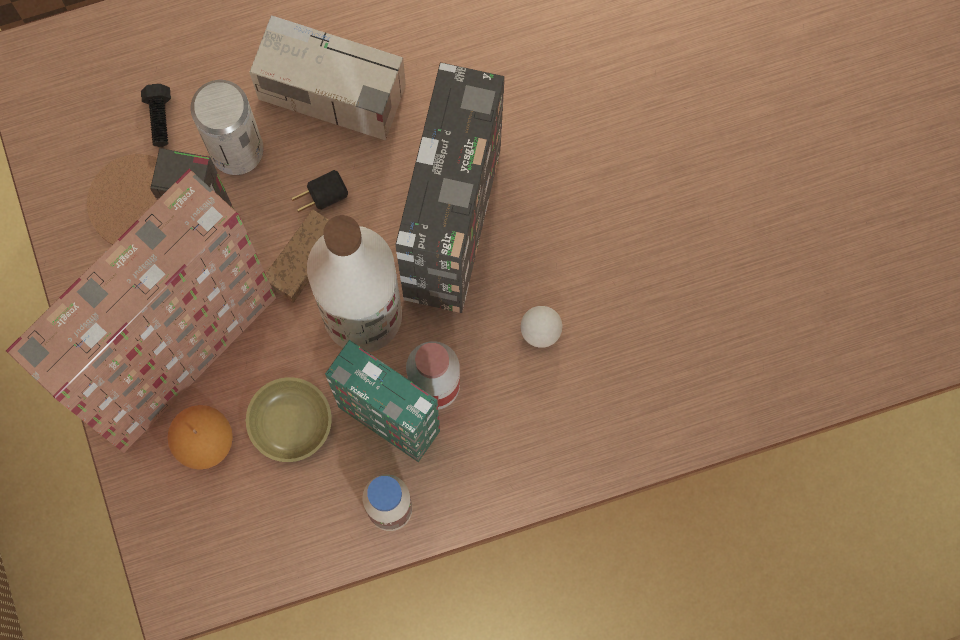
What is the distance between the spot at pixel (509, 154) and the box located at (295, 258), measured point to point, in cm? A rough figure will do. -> About 23 cm
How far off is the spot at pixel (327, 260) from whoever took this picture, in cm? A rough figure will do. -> About 155 cm
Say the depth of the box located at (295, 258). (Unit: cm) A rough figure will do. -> About 177 cm
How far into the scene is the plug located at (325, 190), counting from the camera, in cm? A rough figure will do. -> About 178 cm
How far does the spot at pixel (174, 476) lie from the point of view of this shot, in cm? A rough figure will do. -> About 175 cm
